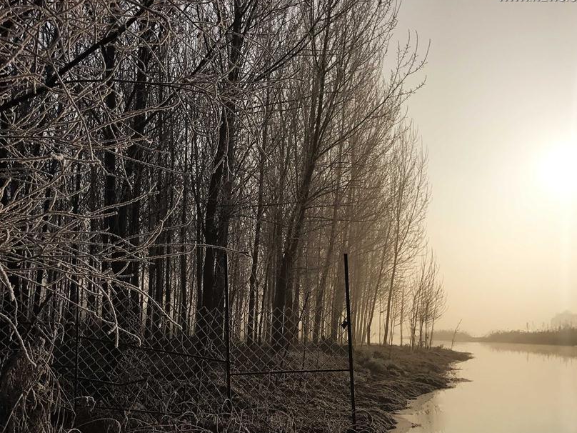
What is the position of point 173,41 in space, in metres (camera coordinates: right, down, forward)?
(-1.39, -2.11, 7.22)

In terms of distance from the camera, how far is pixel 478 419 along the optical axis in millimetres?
8367

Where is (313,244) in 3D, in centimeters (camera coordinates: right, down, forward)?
(44, 49, 1030)

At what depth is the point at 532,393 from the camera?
10.9 meters

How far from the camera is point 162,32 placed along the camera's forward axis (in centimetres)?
309

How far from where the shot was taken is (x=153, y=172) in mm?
8645

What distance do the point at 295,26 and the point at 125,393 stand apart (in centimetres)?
493

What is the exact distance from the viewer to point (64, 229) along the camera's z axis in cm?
229

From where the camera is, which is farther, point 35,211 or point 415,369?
point 415,369

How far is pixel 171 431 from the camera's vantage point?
3.86 meters

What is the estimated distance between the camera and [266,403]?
16.3ft

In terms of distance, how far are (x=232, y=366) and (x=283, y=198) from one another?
297 cm

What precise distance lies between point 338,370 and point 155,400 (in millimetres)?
1754

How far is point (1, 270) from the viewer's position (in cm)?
153

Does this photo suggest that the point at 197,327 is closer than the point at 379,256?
Yes

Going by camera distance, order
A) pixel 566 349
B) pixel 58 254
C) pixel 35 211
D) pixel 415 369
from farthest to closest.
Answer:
pixel 566 349 → pixel 415 369 → pixel 35 211 → pixel 58 254

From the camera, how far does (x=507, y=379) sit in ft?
42.9

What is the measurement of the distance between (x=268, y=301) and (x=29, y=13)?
7555 mm

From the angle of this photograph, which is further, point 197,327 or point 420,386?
point 420,386

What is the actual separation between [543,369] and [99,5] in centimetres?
1565

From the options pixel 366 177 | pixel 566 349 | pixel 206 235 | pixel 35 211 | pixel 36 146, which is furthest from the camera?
pixel 566 349

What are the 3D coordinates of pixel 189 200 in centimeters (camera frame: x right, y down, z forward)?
(-157, -25, 945)

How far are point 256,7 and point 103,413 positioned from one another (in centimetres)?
427
